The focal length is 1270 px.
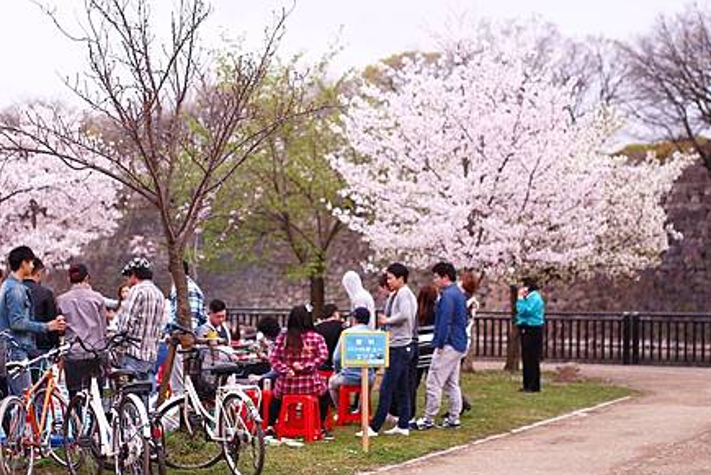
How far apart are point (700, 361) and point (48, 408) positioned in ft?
68.9

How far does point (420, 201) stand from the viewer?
80.4 ft

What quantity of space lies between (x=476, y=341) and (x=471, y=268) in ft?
26.0

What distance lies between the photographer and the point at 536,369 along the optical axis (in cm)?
1948

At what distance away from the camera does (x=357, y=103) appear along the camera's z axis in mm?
29344

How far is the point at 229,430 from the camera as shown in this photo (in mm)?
10471

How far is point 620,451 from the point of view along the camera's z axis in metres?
12.6

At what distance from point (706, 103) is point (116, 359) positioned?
43.1m

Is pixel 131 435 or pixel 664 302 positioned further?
pixel 664 302

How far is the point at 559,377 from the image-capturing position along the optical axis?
22.4 m

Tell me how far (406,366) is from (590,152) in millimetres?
16969

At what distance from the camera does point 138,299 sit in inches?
433

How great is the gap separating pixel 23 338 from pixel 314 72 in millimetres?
21847

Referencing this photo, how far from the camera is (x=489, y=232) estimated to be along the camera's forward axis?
23221mm

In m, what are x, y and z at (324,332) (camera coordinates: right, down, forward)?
(-0.38, 1.17, 15.66)

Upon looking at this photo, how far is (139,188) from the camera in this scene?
12.4 m

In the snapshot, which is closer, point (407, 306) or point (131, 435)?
point (131, 435)

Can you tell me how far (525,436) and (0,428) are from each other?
20.7ft

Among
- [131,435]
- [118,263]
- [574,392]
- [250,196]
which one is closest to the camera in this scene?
[131,435]

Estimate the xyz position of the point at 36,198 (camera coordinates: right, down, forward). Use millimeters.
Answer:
(-8591, -1059, 33831)

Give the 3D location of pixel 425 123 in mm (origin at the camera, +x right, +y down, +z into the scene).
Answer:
(1409, -2297, 25497)

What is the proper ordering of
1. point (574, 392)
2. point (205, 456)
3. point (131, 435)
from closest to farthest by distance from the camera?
point (131, 435), point (205, 456), point (574, 392)

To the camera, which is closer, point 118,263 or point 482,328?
point 482,328
